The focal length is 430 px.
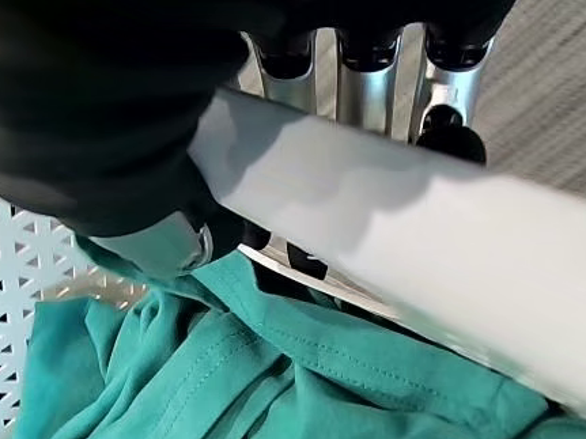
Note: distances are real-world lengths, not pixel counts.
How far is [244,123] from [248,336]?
9.5 centimetres

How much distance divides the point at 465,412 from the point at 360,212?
3.53 inches

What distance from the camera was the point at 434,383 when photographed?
13.2cm

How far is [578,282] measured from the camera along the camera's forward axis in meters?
0.06

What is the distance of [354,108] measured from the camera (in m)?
0.11

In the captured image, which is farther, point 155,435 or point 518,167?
point 518,167

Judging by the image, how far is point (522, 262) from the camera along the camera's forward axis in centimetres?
6.5

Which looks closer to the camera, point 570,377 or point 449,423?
point 570,377

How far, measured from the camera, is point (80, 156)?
67 mm

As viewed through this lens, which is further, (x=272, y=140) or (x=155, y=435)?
(x=155, y=435)

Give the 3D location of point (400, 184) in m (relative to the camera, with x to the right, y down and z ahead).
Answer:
(0.020, -0.006, 0.078)

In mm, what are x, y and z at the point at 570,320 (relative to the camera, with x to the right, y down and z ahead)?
(42, 15, 62)

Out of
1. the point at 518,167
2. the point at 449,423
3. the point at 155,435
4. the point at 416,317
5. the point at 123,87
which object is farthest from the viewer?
the point at 518,167

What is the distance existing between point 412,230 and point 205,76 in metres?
0.04

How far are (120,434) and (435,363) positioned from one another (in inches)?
4.83

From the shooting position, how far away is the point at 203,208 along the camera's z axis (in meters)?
0.10

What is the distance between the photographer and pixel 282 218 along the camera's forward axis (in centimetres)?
9.1

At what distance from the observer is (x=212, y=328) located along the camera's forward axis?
169 mm

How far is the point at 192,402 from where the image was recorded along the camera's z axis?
0.530ft

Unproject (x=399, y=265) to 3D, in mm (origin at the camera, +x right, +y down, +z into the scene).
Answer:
(20, 9, 78)

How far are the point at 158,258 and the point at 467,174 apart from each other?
0.245 ft

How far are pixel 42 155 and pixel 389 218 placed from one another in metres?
0.06

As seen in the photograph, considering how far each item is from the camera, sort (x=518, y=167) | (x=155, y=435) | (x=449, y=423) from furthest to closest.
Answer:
(x=518, y=167)
(x=155, y=435)
(x=449, y=423)
